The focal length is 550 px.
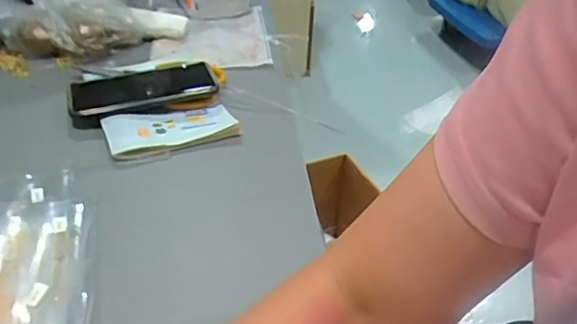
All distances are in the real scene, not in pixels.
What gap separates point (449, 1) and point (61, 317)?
227.9 centimetres

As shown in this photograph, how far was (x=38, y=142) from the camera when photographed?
1.982 ft

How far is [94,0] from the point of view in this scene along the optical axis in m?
0.803

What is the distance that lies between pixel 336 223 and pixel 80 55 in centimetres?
75.6

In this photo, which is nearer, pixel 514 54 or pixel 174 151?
pixel 514 54

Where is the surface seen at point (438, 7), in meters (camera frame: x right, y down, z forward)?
(0.653, -0.672, 2.356)

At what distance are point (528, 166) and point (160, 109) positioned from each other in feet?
1.531

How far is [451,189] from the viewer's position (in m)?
0.257

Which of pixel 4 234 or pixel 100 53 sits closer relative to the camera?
pixel 4 234

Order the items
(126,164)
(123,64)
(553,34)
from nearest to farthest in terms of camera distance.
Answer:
(553,34), (126,164), (123,64)

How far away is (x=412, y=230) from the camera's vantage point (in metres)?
0.270

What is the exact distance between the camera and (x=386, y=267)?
0.275 m

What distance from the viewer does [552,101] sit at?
22.2cm

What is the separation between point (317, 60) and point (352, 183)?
3.474 feet

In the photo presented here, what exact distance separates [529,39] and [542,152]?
50 millimetres

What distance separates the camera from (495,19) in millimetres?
2200

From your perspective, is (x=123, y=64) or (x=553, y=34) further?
(x=123, y=64)

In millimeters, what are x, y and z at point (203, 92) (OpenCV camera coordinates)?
(-98, -81, 635)

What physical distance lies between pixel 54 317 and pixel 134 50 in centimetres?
46.1

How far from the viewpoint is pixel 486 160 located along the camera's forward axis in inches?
9.60

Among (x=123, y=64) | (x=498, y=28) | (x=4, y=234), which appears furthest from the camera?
(x=498, y=28)

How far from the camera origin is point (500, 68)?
251 millimetres

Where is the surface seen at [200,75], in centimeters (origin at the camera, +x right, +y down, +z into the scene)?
(-11.6, -11.4, 71.7)
